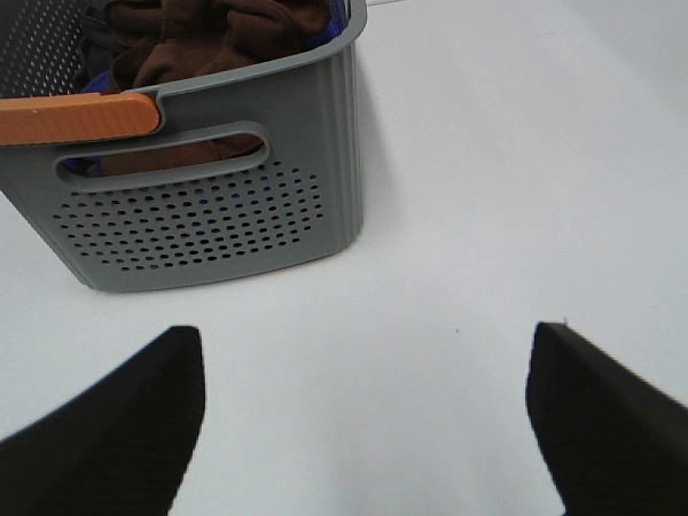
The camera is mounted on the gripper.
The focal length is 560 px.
Q1. How much lateral travel brings the tool tip in line with the grey perforated basket at (208, 211)? Give it in millimetres.
A1. left: 98 mm

Q2. How far the fingers are from the crumpled brown towel at (219, 29)? Give it in millimetres.
A2. 398 mm

